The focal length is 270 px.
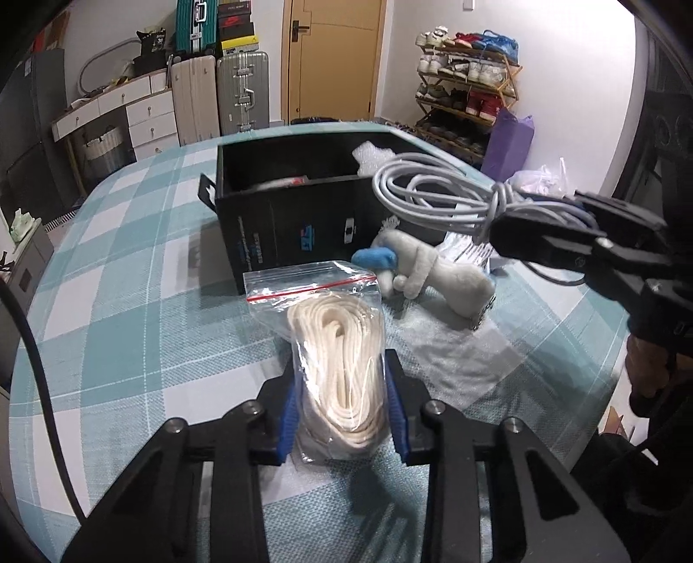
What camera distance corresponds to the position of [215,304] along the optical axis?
0.167 metres

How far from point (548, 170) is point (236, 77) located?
1943 millimetres

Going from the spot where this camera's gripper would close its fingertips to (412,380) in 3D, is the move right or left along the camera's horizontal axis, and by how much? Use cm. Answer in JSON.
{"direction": "right", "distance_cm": 2.6}

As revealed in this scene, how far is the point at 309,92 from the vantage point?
6.188 feet

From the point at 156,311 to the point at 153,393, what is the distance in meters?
0.064

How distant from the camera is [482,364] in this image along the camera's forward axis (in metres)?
0.149

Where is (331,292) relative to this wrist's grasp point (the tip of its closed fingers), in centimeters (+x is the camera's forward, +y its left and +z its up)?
(0.8, 0.6, 3.2)

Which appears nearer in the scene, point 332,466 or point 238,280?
point 332,466

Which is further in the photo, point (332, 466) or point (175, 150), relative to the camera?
point (175, 150)

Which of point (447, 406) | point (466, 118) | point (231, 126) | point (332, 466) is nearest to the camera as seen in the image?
point (447, 406)

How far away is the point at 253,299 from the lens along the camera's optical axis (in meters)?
0.133

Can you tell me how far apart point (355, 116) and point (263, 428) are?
2.777 m

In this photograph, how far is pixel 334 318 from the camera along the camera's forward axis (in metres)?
0.127

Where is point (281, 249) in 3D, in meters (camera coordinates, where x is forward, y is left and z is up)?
(0.161, 0.039, 0.024)

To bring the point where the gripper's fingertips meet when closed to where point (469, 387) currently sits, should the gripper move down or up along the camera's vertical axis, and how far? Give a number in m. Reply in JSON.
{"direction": "down", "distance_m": 0.025}

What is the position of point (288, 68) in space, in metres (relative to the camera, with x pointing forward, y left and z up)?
(1.630, 0.472, 1.847)

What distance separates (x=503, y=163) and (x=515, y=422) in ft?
4.806

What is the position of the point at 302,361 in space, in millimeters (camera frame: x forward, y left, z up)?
(108, 18, -31)

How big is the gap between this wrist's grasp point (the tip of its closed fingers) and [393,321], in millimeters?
51

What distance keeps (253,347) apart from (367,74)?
2.734 metres

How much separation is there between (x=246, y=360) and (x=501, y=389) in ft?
0.511

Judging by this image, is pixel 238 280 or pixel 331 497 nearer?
pixel 331 497

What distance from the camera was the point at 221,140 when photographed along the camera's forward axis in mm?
437

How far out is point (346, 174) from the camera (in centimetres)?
26.4

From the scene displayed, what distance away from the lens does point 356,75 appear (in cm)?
189.3

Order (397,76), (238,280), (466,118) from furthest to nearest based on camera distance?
1. (397,76)
2. (466,118)
3. (238,280)

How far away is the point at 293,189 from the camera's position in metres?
0.136
